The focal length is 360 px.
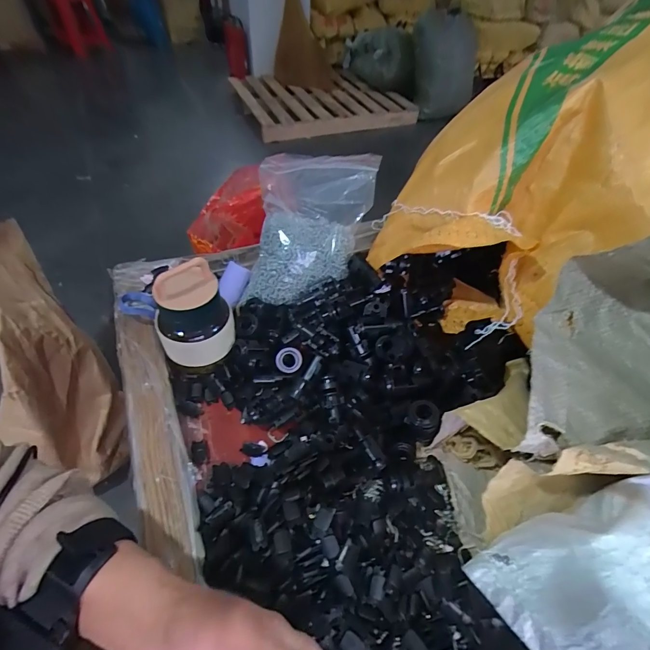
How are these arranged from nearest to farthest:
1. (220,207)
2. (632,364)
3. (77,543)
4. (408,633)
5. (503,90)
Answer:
1. (77,543)
2. (408,633)
3. (632,364)
4. (503,90)
5. (220,207)

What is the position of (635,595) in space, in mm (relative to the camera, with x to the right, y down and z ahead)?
(186, 162, 214)

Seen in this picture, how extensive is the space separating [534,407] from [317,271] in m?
0.26

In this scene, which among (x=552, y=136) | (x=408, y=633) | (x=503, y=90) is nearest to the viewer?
(x=408, y=633)

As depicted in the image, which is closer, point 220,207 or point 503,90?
point 503,90

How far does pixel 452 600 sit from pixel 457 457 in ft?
0.40

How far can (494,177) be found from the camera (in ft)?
1.29

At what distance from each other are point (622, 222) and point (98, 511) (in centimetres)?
52.3

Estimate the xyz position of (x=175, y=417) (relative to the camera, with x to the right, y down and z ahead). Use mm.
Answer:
(-152, 95, 365)

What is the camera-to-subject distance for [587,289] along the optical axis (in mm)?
352

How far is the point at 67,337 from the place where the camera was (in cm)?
75.2

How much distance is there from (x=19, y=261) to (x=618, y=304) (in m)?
1.01

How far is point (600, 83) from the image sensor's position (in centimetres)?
35.2

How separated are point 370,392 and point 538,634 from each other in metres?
0.20

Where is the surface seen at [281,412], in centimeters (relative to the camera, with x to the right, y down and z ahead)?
(-4.4, 8.9, 36.7)

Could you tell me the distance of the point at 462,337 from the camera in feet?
1.33

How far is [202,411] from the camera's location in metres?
0.38

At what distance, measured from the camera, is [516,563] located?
0.853ft

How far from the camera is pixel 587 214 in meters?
0.37

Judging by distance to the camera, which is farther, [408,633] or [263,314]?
[263,314]

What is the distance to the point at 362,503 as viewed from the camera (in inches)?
12.48

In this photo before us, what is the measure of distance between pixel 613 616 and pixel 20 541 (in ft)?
1.19

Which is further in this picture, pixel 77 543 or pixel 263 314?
pixel 263 314
